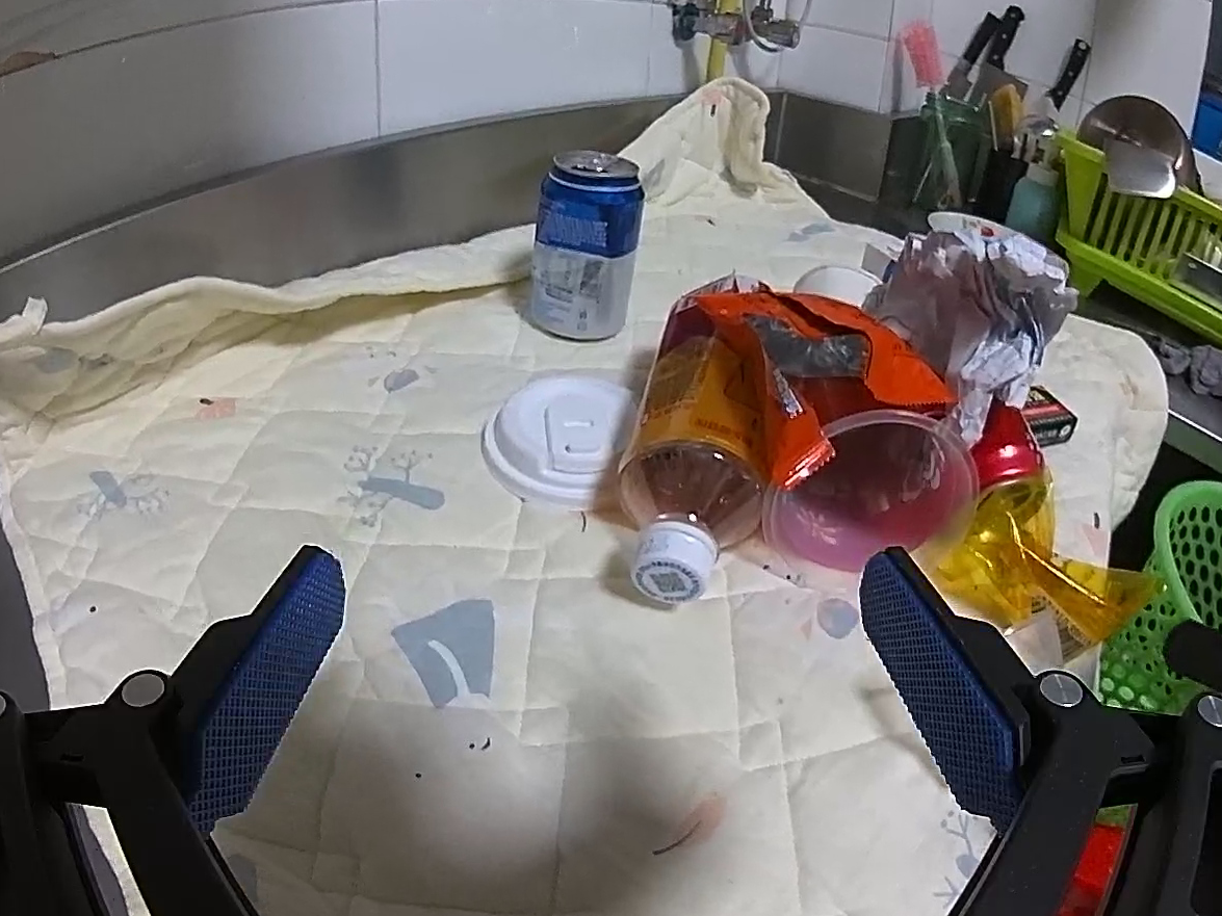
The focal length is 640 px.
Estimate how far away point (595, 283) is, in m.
0.395
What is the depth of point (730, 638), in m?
0.236
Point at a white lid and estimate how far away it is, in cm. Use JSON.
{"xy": [553, 439], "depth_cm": 31.1}
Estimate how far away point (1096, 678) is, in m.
0.208
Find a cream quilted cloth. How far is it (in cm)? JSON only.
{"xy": [542, 815], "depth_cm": 16.9}
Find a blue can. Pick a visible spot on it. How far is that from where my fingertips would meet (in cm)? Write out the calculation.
Where the fingertips would meet: at (601, 540), depth ≈ 13.1 cm
Blue can: at (588, 228), depth ≈ 37.7 cm
Ahead = object depth − fingertip depth = 37.7 − 13.1 = 24.6 cm
Right of the fingertips ≈ -0.8 cm
Down from the fingertips ≈ -12.1 cm
Straight-line distance = √(ahead² + right² + down²) = √(24.6² + (-0.8)² + (-12.1)²) = 27.4 cm
